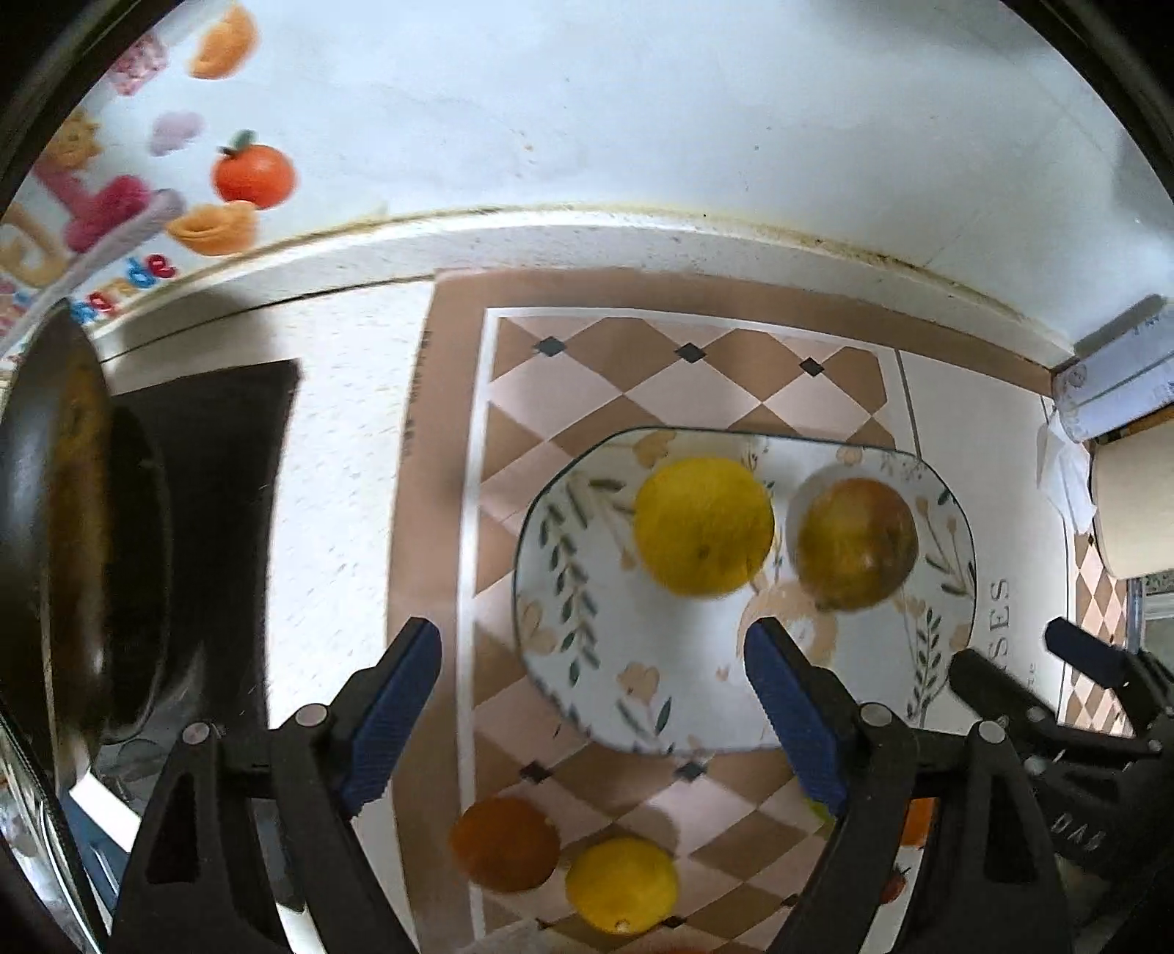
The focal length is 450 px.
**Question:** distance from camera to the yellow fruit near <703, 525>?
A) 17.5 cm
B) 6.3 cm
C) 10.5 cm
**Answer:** A) 17.5 cm

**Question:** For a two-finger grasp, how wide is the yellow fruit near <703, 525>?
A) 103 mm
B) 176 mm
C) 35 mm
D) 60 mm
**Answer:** D) 60 mm

